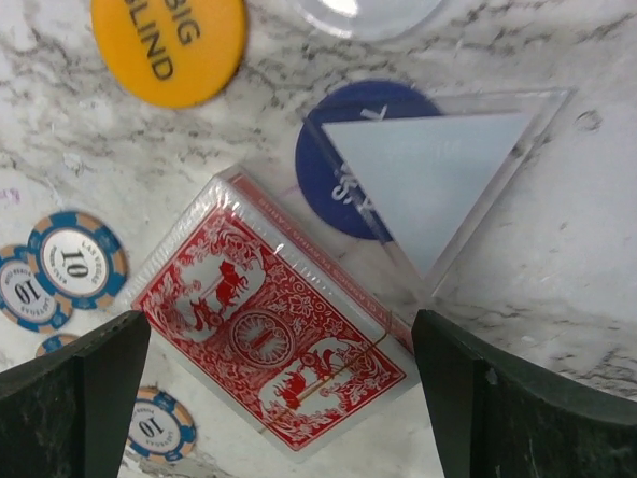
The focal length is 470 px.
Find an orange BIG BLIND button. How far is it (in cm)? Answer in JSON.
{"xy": [170, 42], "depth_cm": 13.9}
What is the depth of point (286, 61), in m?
0.14
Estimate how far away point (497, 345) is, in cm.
15.6
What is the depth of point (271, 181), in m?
0.15
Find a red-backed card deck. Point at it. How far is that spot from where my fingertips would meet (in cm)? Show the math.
Where the fingertips would meet: at (281, 320), depth ≈ 14.9 cm
Red-backed card deck: at (291, 343), depth ≈ 14.9 cm
Ahead = object depth - fingertip depth = 14.9 - 14.9 = 0.0 cm
Right of the fingertips ≈ 0.3 cm
Down from the fingertips ≈ 0.7 cm
Distance = sqrt(ahead^2 + right^2 + down^2) = sqrt(0.0^2 + 0.3^2 + 0.7^2) = 0.8 cm
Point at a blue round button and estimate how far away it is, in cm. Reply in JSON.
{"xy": [377, 99], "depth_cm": 13.2}
